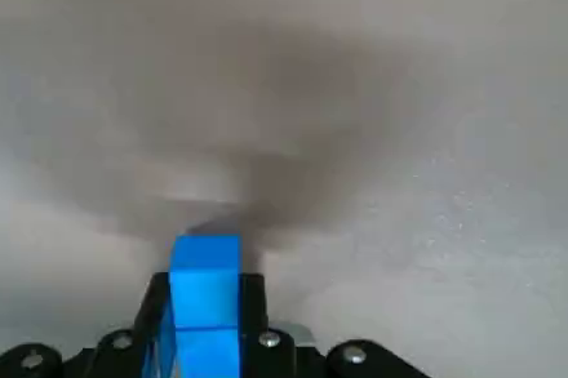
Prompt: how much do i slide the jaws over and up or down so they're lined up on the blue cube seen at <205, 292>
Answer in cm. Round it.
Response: 0 cm left, 1 cm up.

